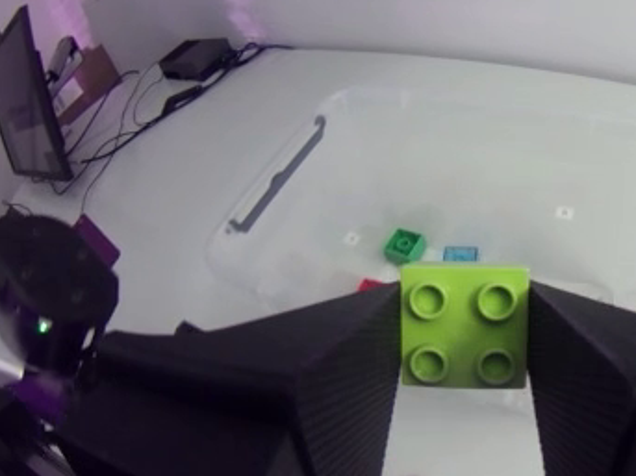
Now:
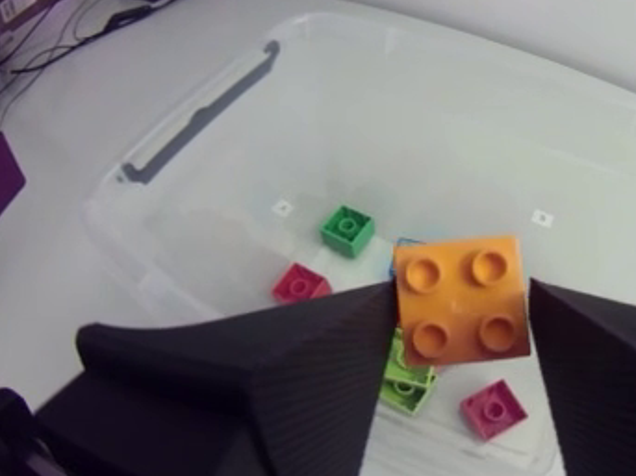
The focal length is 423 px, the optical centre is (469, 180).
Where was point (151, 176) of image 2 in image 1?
[249, 227]
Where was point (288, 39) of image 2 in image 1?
[331, 113]
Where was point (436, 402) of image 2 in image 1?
hidden
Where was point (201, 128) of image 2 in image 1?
[279, 188]
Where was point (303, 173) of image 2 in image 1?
[364, 208]
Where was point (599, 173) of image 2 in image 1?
[576, 169]
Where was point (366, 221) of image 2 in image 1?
[418, 238]
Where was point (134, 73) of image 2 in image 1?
[202, 147]
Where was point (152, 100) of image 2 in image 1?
[225, 169]
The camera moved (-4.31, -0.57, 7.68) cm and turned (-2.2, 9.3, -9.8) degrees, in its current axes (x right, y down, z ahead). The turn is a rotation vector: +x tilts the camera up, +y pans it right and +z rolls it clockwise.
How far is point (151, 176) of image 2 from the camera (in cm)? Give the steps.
In image 1: (249, 227)
Lens distortion: too large to triangulate
Depth ≈ 16.2 cm
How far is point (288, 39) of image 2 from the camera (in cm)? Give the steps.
In image 1: (331, 113)
Lens distortion: too large to triangulate
Depth ≈ 22.9 cm
